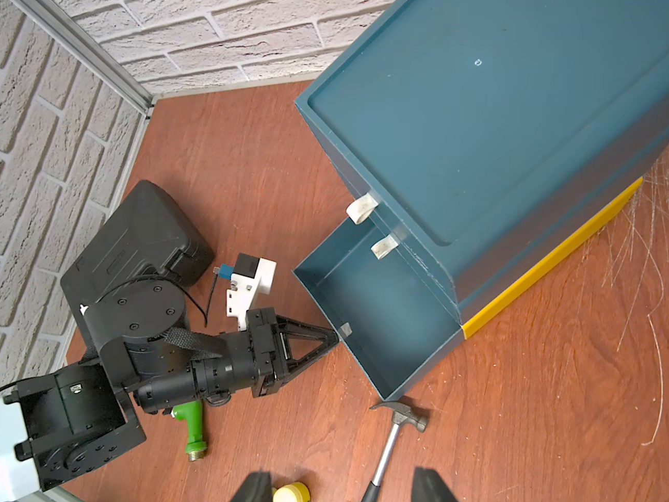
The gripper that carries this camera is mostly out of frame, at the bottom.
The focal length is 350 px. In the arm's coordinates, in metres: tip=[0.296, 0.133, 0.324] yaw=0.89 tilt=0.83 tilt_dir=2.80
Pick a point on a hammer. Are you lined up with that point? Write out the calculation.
Hammer: pixel (403, 415)
Spot straight below the gripper: (443, 434)
Gap right in the image: about -0.040 m
Gap up in the image: about 0.018 m
Image right, in the arm's axes = (cos(yaw), sin(yaw)) = (cos(0.89), sin(0.89)) = (0.629, 0.777)
Image up, in the arm's axes = (-sin(yaw), cos(yaw)) = (-0.777, 0.629)
Move = gap right * image right + gap up * image up = -0.040 * (0.629, 0.777) + 0.018 * (-0.777, 0.629) = (-0.039, -0.020) m
Target = tip + move = (0.296, 0.133) + (-0.039, -0.020) = (0.257, 0.113) m
Distance to move = sqrt((-0.039)^2 + (-0.020)^2) = 0.044 m
Lined up (within 0.02 m)? 0.044 >= 0.02, so no
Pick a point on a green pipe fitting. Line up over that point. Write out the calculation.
Green pipe fitting: pixel (197, 443)
Spot straight below the gripper: (443, 434)
Gap right in the image: about -0.320 m
Gap up in the image: about -0.018 m
Image right, in the arm's axes = (cos(yaw), sin(yaw)) = (cos(0.89), sin(0.89)) = (0.629, 0.777)
Image up, in the arm's axes = (-sin(yaw), cos(yaw)) = (-0.777, 0.629)
Move = gap right * image right + gap up * image up = -0.320 * (0.629, 0.777) + (-0.018) * (-0.777, 0.629) = (-0.187, -0.260) m
Target = tip + move = (0.296, 0.133) + (-0.187, -0.260) = (0.109, -0.127) m
Distance to move = sqrt((-0.187)^2 + (-0.260)^2) = 0.320 m
Lined up already (within 0.02 m)? 0.320 >= 0.02, so no
